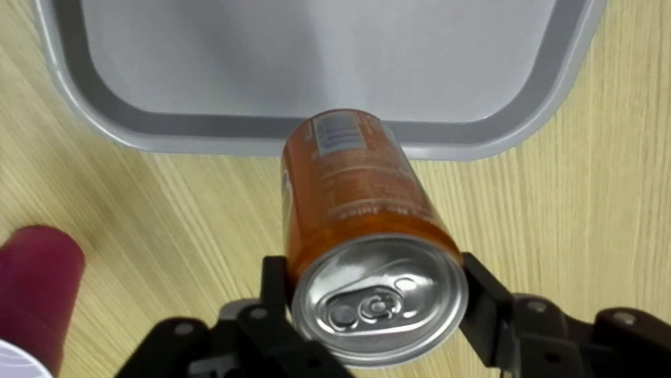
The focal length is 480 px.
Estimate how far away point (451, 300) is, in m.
0.14
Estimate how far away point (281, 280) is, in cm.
14.4
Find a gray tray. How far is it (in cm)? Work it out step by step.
Position in the image: (196, 76)
Opposite edges: (54, 80), (573, 80)
Size in the image = 573 - 54 = 519 px
True size ~ 30.3 cm
Distance = focal length * true size / size in the image = 480 * 30.3 / 519 = 28.0 cm
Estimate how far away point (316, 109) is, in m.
0.30
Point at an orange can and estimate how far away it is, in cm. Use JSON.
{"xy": [376, 275], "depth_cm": 14.3}
